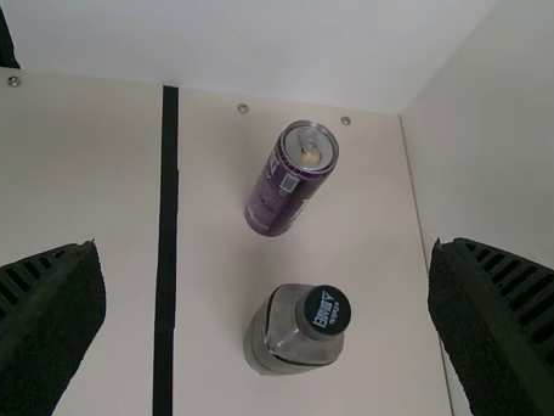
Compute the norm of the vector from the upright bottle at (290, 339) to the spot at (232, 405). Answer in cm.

14 cm

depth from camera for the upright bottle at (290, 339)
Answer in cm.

37 cm

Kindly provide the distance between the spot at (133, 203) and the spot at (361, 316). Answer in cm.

28 cm

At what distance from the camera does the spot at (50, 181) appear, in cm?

51 cm

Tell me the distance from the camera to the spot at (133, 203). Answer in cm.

52 cm

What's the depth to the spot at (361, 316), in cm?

53 cm

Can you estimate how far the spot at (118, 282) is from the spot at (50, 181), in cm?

13 cm

